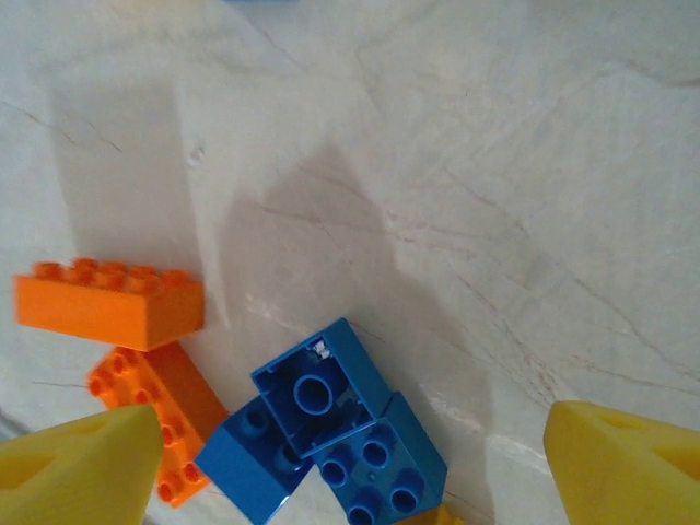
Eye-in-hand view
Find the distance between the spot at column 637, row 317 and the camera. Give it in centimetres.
The camera is 12.2 centimetres from the spot at column 637, row 317.

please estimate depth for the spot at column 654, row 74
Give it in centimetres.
11.4 centimetres, roughly.

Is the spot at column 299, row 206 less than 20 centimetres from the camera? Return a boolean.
true

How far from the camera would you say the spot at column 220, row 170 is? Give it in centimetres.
It's about 16.2 centimetres away.

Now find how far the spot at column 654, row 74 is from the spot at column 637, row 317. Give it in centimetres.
About 6.6 centimetres, straight-line.

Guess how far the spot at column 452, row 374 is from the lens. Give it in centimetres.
The camera is 14.1 centimetres from the spot at column 452, row 374.

